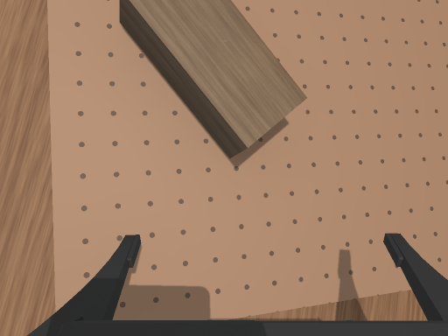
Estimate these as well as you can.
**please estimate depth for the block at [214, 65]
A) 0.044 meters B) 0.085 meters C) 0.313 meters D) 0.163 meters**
D) 0.163 meters

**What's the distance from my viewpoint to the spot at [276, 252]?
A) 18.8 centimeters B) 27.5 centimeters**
A) 18.8 centimeters

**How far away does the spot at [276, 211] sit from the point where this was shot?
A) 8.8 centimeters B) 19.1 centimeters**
B) 19.1 centimeters

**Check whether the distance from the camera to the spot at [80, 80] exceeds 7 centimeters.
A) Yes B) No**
A) Yes

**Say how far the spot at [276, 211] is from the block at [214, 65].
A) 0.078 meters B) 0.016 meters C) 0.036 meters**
A) 0.078 meters

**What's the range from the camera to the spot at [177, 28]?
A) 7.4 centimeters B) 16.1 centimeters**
B) 16.1 centimeters

